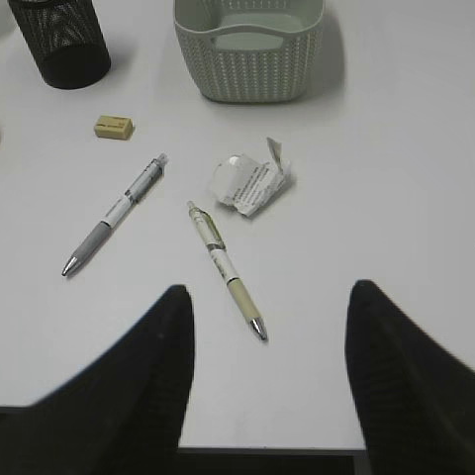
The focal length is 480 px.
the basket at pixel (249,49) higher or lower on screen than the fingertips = higher
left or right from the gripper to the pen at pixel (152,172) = left
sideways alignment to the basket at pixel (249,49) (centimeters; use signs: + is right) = -1.4
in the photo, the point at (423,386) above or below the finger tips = below
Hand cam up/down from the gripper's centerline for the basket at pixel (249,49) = up
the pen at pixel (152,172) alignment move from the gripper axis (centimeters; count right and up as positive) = -10.5, -7.4
